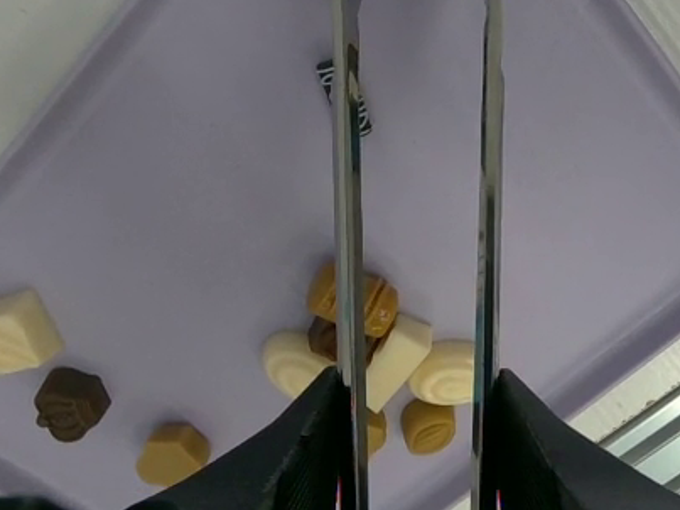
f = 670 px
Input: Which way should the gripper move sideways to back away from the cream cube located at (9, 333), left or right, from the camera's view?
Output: Right
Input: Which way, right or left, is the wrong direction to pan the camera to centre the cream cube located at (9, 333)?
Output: Right
